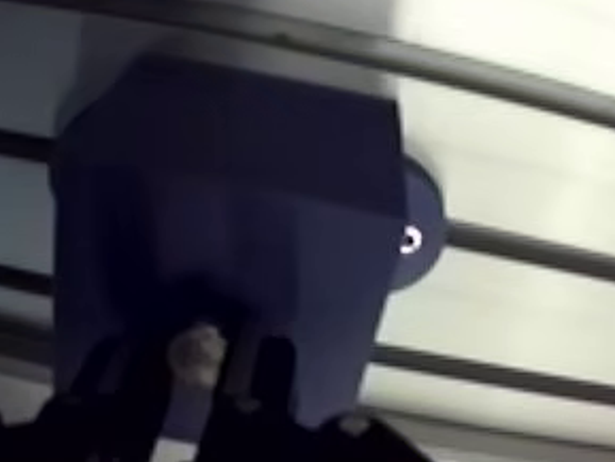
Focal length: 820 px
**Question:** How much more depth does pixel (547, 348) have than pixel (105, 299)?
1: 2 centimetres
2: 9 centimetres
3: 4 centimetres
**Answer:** 2: 9 centimetres

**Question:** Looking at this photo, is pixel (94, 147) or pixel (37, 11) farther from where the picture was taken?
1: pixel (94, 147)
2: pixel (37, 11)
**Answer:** 2: pixel (37, 11)

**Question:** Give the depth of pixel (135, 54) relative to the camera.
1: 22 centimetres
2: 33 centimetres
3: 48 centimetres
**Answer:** 1: 22 centimetres

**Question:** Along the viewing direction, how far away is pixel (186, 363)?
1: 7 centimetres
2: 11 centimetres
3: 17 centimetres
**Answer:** 3: 17 centimetres

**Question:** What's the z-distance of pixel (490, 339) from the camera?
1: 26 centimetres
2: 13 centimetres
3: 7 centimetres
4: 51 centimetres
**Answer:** 1: 26 centimetres

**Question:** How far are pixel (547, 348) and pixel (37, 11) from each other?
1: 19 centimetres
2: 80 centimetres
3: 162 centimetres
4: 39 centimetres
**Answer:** 1: 19 centimetres

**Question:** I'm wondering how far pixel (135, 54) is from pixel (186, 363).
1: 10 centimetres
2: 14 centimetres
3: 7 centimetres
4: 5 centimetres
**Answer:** 1: 10 centimetres

